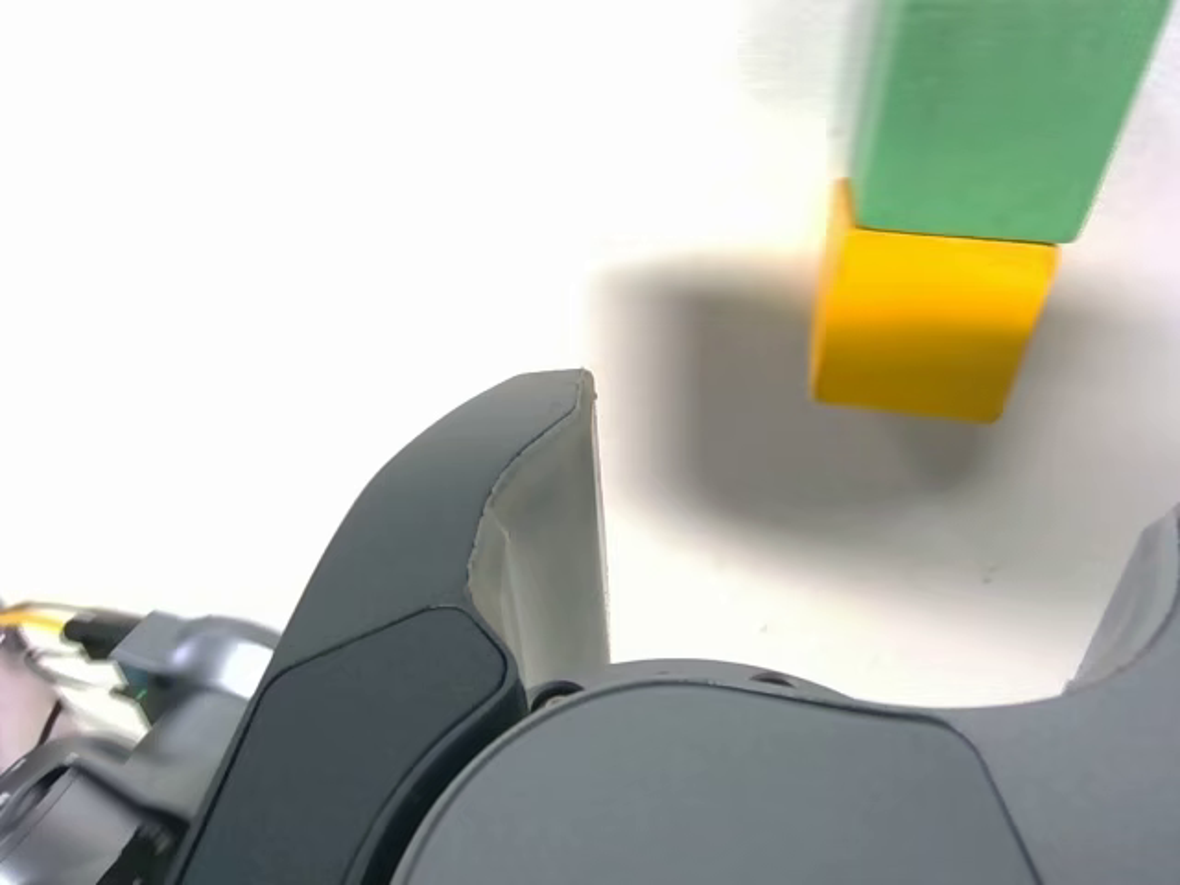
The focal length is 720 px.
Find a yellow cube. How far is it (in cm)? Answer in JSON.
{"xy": [928, 329], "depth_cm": 14.5}
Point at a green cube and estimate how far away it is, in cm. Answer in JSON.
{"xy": [1005, 118], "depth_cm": 12.2}
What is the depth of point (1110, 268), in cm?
16.8
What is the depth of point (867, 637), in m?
0.251
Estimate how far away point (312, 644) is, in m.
0.073
